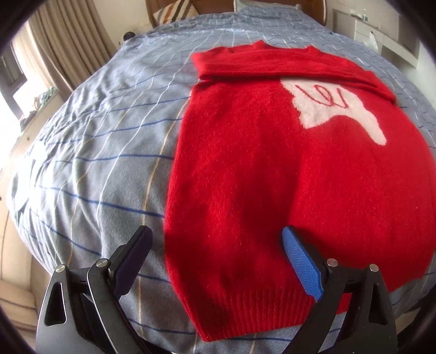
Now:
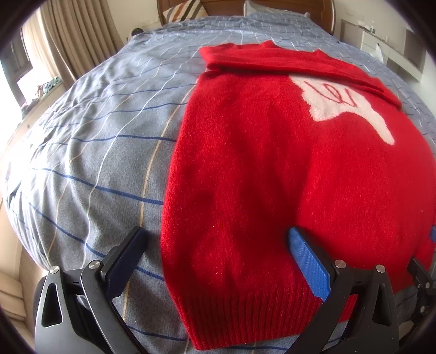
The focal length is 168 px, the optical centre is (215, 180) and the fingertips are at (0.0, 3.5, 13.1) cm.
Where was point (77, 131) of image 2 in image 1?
[80, 150]
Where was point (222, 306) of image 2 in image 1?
[222, 304]
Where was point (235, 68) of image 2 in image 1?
[226, 77]
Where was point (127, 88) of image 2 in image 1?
[123, 101]
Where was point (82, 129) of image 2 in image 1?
[85, 147]
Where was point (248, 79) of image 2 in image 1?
[239, 87]
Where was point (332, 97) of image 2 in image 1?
[323, 100]
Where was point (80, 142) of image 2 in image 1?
[84, 161]
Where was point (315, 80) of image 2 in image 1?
[306, 82]
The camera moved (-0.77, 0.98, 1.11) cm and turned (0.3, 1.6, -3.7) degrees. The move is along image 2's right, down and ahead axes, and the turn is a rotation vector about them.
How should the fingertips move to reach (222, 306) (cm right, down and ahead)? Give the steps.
Match in image 1: (222, 304)
Lens distortion: too large to triangulate
Estimated depth ≈ 7.4 cm
Right of the camera ≈ 0.4 cm
Down from the camera ≈ 7.0 cm
Offset = (right, down, depth) - fingertips = (0.4, 7.0, 7.4) - (0.0, 3.5, 13.1) = (0.4, 3.5, -5.7) cm
Between the fingers? no
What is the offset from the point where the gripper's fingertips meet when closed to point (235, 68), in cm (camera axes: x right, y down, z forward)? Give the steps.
Match in image 1: (226, 77)
Lens distortion: too large to triangulate
Estimated depth ≈ 18.3 cm
Right of the camera ≈ 2.5 cm
Down from the camera ≈ -14.6 cm
Offset = (right, down, depth) - fingertips = (2.5, -14.6, 18.3) - (0.0, 3.5, 13.1) = (2.5, -18.1, 5.2) cm
Between the fingers? no
